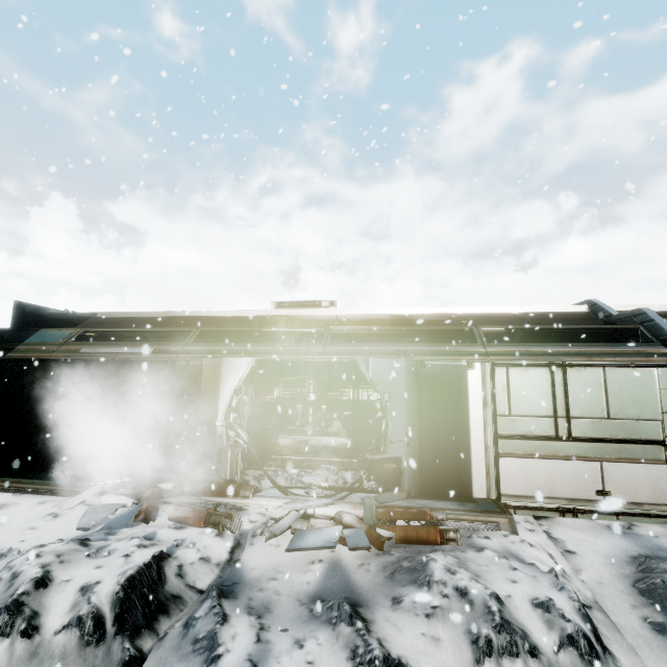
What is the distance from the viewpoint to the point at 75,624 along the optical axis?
11.0 feet

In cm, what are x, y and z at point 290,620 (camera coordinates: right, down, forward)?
(-47, 313, 364)

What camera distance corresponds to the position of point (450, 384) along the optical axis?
6980mm

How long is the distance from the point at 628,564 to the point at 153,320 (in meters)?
12.5

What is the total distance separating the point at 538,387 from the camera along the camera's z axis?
660cm

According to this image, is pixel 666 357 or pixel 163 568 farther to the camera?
pixel 666 357

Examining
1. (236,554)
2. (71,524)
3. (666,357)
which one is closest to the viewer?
(236,554)

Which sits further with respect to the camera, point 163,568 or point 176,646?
point 163,568

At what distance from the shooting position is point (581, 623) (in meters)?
3.37

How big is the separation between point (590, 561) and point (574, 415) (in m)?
2.45

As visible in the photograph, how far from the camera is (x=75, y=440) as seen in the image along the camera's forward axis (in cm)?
786

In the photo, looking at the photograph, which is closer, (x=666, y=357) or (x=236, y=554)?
(x=236, y=554)

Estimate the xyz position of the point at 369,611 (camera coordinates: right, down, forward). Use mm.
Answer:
(395, 3048, 3660)

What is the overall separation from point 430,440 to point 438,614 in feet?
11.9

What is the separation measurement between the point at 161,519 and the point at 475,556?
5.13 metres

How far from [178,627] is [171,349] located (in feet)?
19.7

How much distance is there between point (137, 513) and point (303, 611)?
3768 mm

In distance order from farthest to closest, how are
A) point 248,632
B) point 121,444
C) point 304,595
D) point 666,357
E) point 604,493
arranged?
point 121,444 → point 666,357 → point 604,493 → point 304,595 → point 248,632

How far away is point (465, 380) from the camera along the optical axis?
695 centimetres

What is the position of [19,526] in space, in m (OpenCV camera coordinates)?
(-5.39, 3.32, 5.72)

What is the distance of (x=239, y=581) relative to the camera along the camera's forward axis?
4.48 metres

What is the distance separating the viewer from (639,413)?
6.29 metres

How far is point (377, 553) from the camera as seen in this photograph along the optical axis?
497 centimetres
